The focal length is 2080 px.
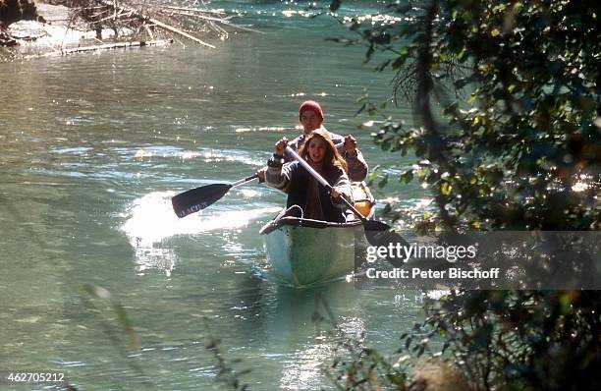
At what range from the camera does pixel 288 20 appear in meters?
63.7

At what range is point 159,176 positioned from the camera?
26.0 meters

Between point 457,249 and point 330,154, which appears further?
point 330,154

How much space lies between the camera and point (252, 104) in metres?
36.6

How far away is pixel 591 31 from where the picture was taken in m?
7.03

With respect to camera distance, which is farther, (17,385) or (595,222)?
(17,385)

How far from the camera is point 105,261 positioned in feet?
61.7

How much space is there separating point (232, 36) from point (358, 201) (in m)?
36.7

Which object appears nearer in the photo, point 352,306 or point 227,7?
point 352,306

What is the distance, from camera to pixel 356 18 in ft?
24.4

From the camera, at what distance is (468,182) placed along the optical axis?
24.0 ft

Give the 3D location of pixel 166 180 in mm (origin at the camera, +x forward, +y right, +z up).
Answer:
(25656, -1652, 188)

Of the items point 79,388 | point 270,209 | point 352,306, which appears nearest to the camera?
point 79,388

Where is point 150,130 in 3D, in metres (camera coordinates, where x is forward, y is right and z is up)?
(31.83, -2.29, 1.00)

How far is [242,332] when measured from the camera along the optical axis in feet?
49.9

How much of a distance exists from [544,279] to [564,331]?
193 millimetres

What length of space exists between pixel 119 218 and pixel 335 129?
414 inches

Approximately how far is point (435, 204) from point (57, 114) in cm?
2619

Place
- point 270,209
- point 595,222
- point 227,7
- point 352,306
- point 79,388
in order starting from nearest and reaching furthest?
point 595,222, point 79,388, point 352,306, point 270,209, point 227,7

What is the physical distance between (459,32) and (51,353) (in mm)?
7670

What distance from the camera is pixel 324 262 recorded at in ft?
57.8

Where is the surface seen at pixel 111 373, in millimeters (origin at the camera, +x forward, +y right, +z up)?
(13203, -1199, -1131)

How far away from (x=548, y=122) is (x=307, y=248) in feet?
33.4
